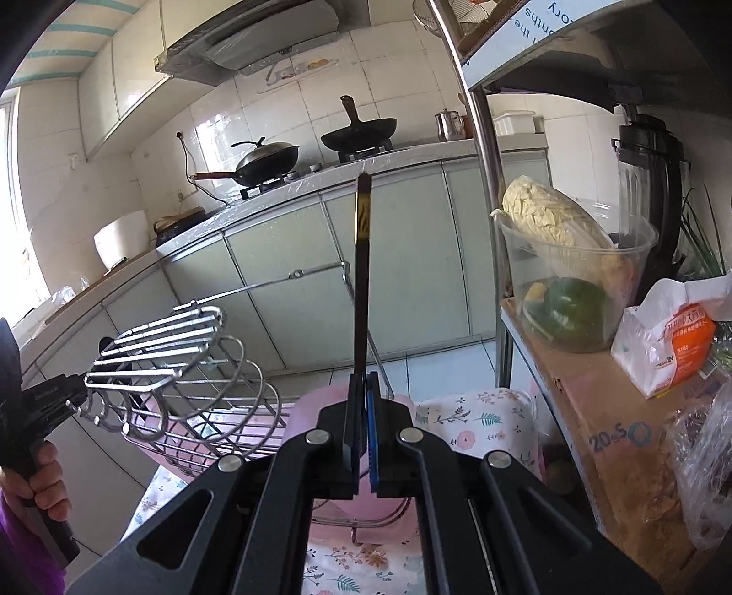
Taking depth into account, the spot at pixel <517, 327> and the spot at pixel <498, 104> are 105.7cm apart.
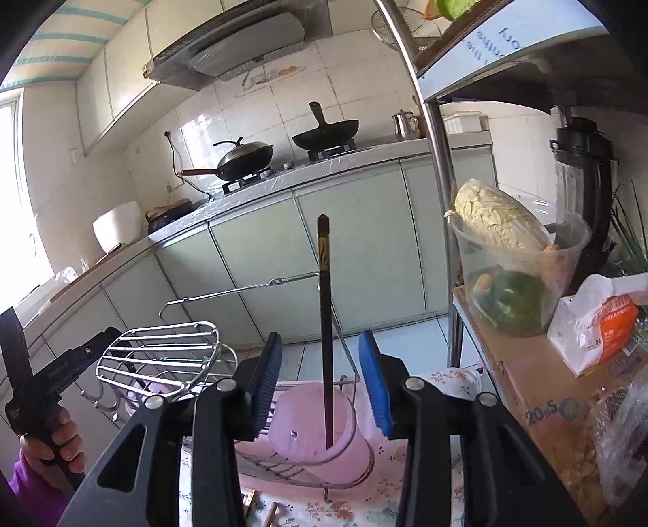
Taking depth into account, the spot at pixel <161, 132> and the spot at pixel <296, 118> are 97.6cm apart.
